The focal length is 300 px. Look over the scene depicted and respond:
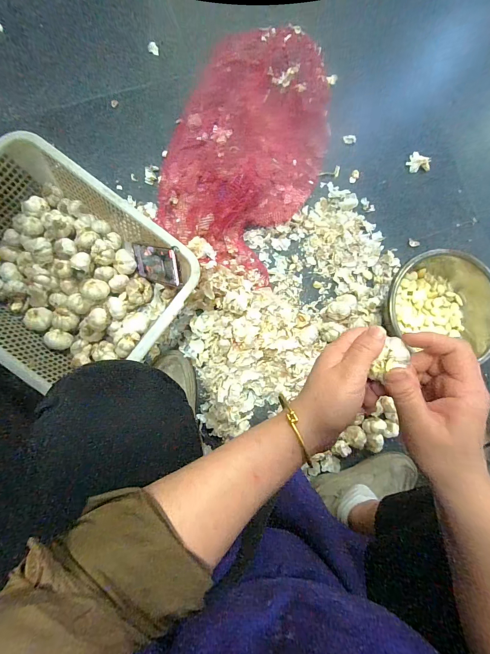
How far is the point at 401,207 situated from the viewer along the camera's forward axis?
31.09 inches

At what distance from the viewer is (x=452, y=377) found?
0.803 ft

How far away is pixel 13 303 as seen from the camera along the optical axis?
0.65 metres

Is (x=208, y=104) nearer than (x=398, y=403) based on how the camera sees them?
No

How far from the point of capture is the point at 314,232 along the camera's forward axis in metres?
0.75

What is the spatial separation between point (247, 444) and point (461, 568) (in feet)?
0.68

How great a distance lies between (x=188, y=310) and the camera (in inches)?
27.79

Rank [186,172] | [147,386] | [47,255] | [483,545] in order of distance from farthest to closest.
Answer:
[186,172] > [47,255] > [147,386] > [483,545]

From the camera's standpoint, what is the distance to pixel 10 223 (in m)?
0.67

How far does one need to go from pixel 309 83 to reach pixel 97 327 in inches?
29.27

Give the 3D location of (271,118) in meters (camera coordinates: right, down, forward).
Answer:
(0.067, -0.520, 0.753)

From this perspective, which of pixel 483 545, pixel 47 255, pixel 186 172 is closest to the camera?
pixel 483 545

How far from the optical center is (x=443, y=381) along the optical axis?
0.823 feet

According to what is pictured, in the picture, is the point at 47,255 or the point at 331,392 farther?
the point at 47,255

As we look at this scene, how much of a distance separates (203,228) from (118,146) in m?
0.30

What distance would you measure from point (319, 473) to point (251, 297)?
0.43 metres

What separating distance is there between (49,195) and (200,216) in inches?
13.23

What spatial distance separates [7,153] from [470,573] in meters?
0.92

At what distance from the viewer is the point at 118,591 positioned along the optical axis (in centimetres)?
19.3

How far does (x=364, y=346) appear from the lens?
256mm

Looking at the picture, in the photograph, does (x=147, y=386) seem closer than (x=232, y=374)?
Yes

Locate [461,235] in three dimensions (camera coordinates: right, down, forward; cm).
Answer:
(56.1, -23.6, 78.1)

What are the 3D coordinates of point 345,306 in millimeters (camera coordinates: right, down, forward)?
(234, -48, 706)
